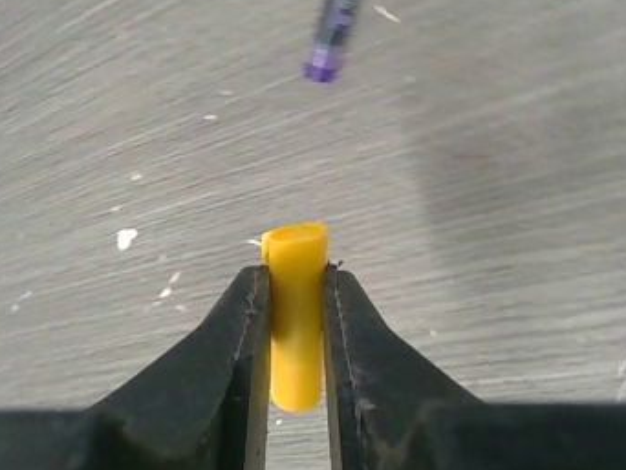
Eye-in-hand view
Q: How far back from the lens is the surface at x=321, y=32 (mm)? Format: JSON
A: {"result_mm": 228}
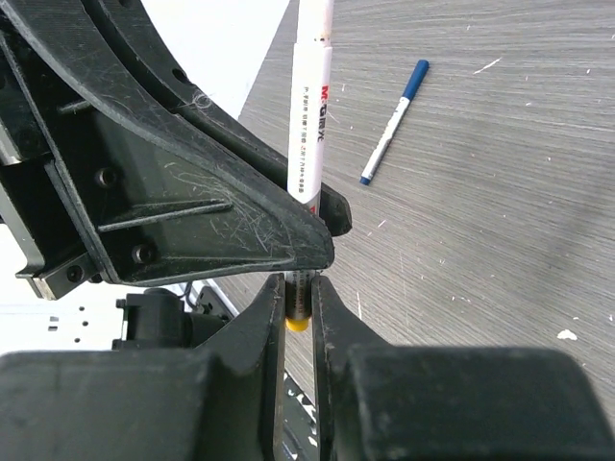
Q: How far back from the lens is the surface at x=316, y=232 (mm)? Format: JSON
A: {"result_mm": 111}
